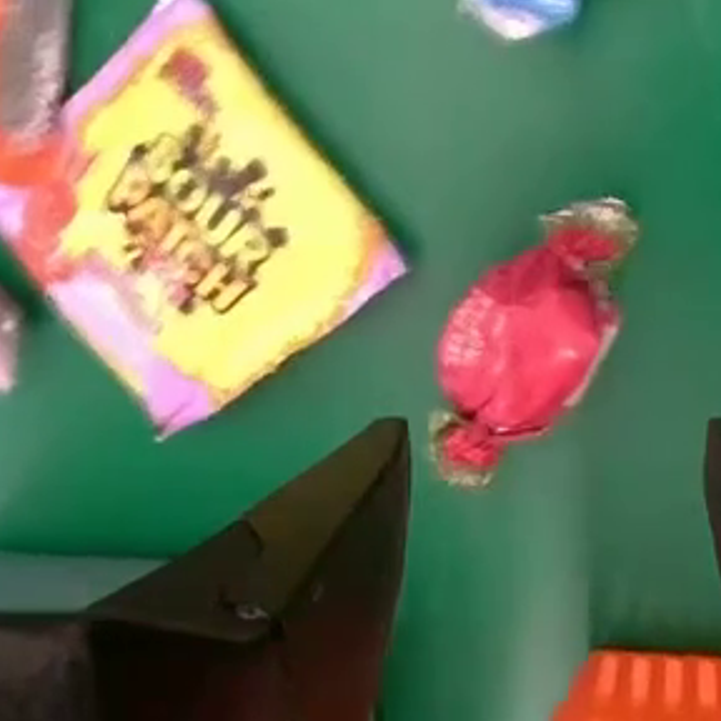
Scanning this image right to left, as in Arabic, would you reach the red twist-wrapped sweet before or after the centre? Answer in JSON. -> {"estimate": "before"}
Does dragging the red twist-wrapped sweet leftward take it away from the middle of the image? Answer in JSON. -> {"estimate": "no"}
